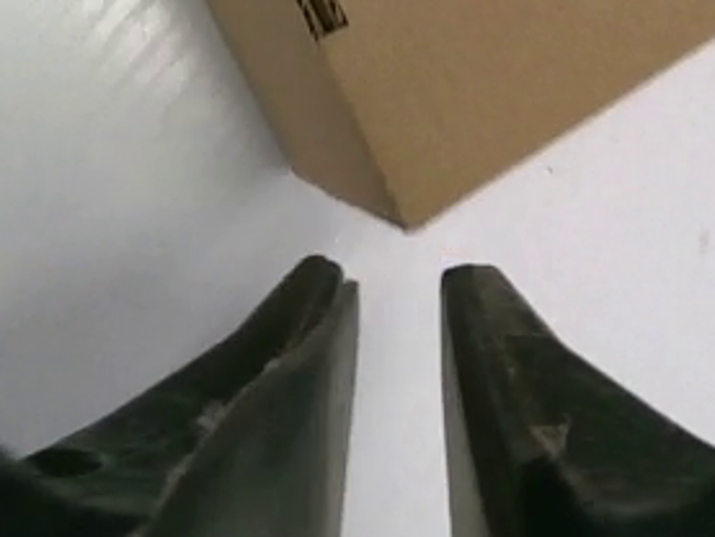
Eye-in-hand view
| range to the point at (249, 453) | 8 cm. |
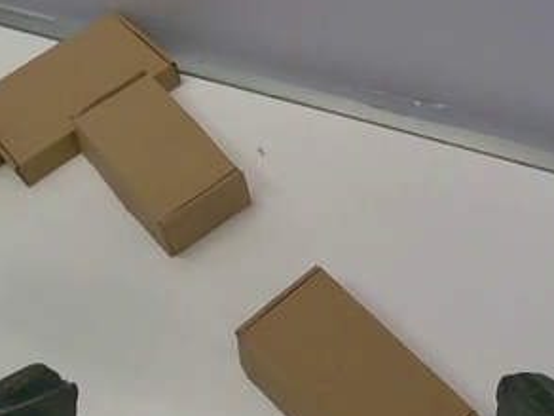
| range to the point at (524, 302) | 63 cm. |
